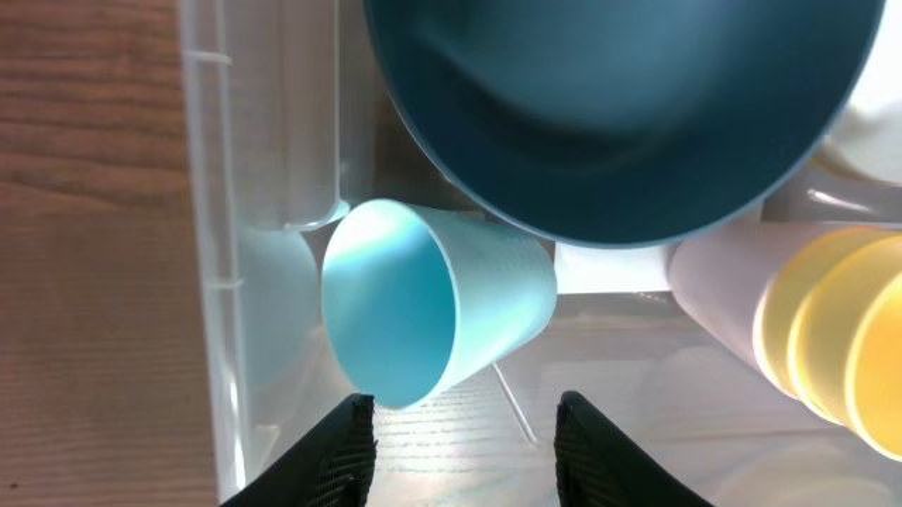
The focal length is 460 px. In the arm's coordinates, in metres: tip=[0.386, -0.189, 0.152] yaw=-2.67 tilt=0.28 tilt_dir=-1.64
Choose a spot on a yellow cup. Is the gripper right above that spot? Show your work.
Yellow cup: pixel (847, 330)
Where the gripper would land: (408, 254)
Gap right in the image ~ 0.133 m
Gap up in the image ~ -0.001 m
Image right, in the arm's axes = (cos(yaw), sin(yaw)) = (cos(-2.67), sin(-2.67)) = (-0.891, -0.454)
Image up, in the arm's axes = (-sin(yaw), cos(yaw)) = (0.454, -0.891)
Move = gap right * image right + gap up * image up = 0.133 * (-0.891, -0.454) + (-0.001) * (0.454, -0.891) = (-0.119, -0.059) m
Goal = tip + move = (0.386, -0.189) + (-0.119, -0.059) = (0.267, -0.248) m
Length of the move = sqrt((-0.119)**2 + (-0.059)**2) = 0.133 m
Lined up (within 0.02 m)? 0.133 >= 0.02, so no
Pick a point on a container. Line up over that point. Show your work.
Container: pixel (622, 349)
Where the gripper would land: (408, 254)
Gap right in the image ~ 0.130 m
Gap up in the image ~ -0.063 m
Image right, in the arm's axes = (cos(yaw), sin(yaw)) = (cos(-2.67), sin(-2.67)) = (-0.891, -0.454)
Image up, in the arm's axes = (-sin(yaw), cos(yaw)) = (0.454, -0.891)
Move = gap right * image right + gap up * image up = 0.130 * (-0.891, -0.454) + (-0.063) * (0.454, -0.891) = (-0.144, -0.003) m
Goal = tip + move = (0.386, -0.189) + (-0.144, -0.003) = (0.242, -0.192) m
Length of the move = sqrt((-0.144)**2 + (-0.003)**2) = 0.144 m
Lined up before the move (within 0.02 m)? 0.144 >= 0.02, so no
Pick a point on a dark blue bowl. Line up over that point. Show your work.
Dark blue bowl: pixel (612, 188)
Where the gripper would land: (408, 254)
Gap right in the image ~ 0.084 m
Gap up in the image ~ 0.040 m
Image right, in the arm's axes = (cos(yaw), sin(yaw)) = (cos(-2.67), sin(-2.67)) = (-0.891, -0.454)
Image up, in the arm's axes = (-sin(yaw), cos(yaw)) = (0.454, -0.891)
Move = gap right * image right + gap up * image up = 0.084 * (-0.891, -0.454) + 0.040 * (0.454, -0.891) = (-0.057, -0.074) m
Goal = tip + move = (0.386, -0.189) + (-0.057, -0.074) = (0.329, -0.263) m
Length of the move = sqrt((-0.057)**2 + (-0.074)**2) = 0.093 m
Lined up before the move (within 0.02 m)? 0.093 >= 0.02, so no
